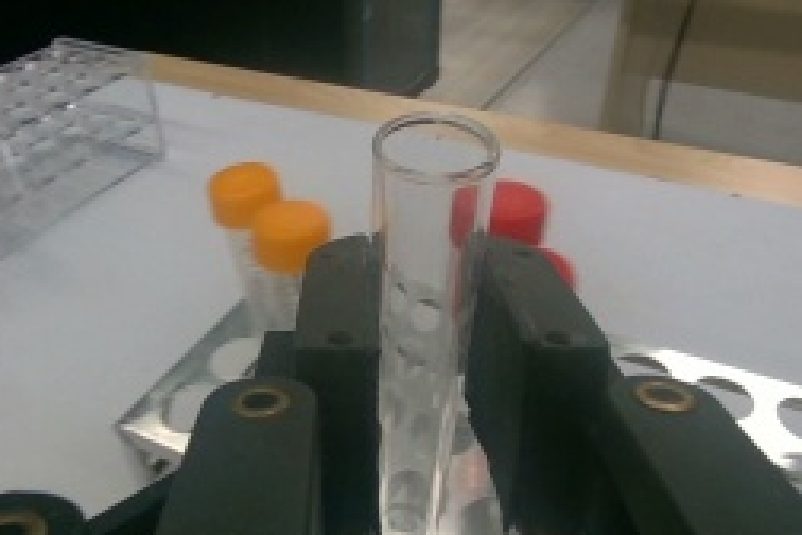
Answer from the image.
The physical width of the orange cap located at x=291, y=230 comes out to 1.8 centimeters.
